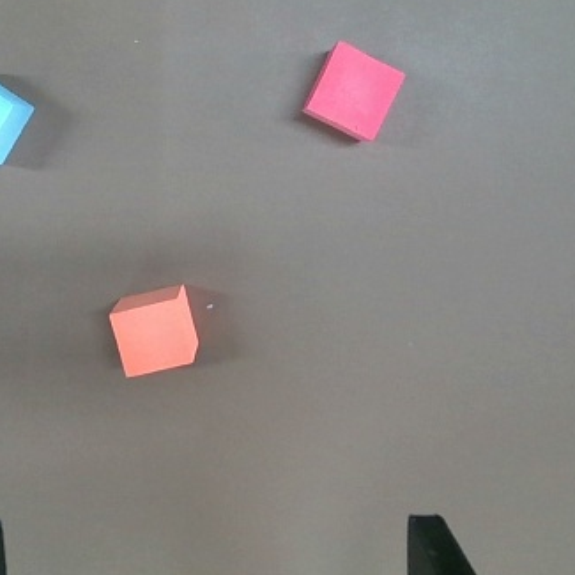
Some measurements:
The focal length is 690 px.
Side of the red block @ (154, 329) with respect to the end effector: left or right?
Left

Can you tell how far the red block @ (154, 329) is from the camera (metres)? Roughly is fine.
0.60 m

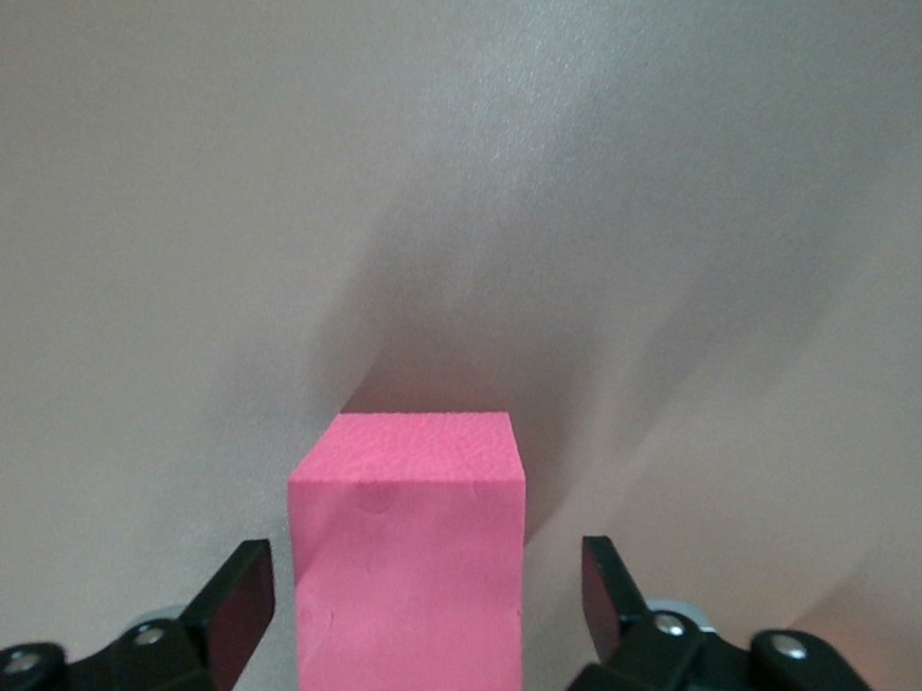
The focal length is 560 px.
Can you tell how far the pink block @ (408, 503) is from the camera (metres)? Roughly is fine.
0.13 m

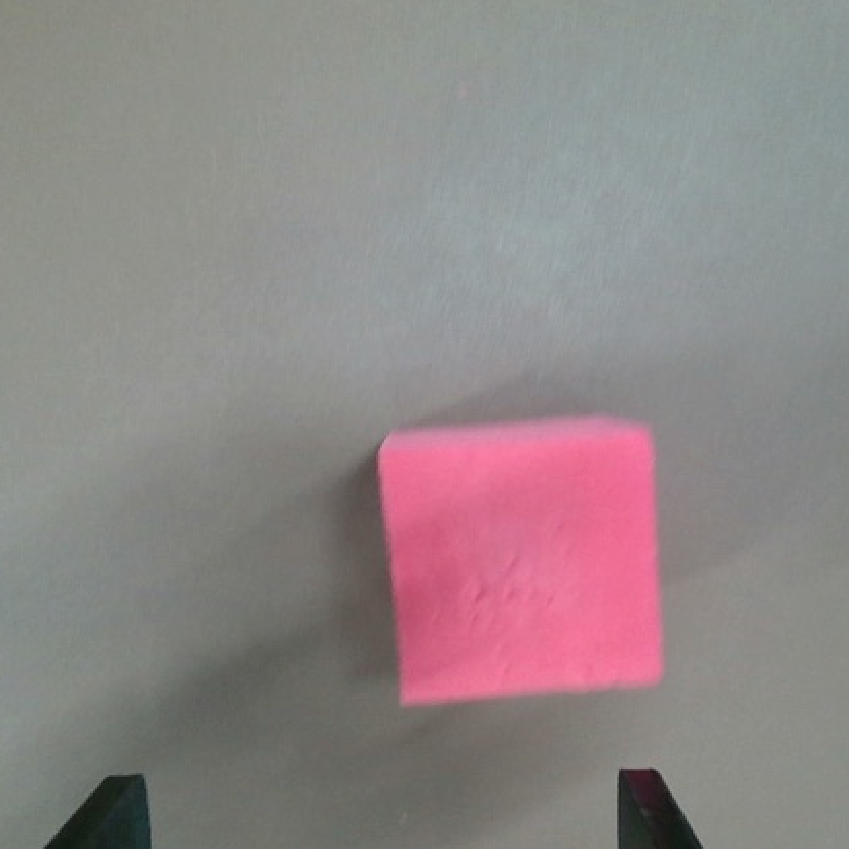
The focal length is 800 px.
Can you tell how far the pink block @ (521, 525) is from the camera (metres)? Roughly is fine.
0.18 m

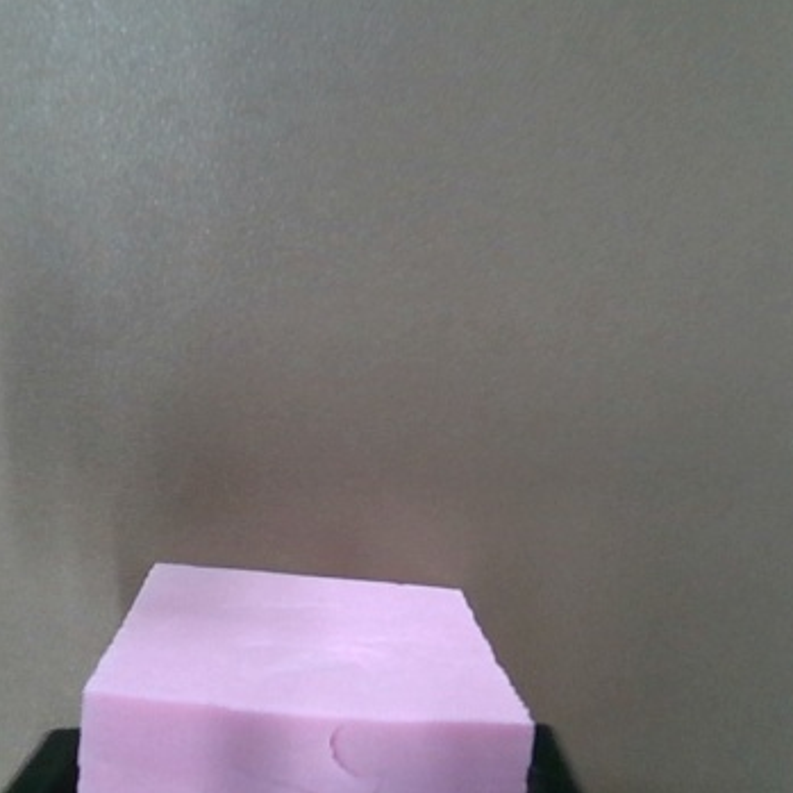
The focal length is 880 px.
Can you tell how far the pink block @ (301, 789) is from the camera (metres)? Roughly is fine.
0.11 m

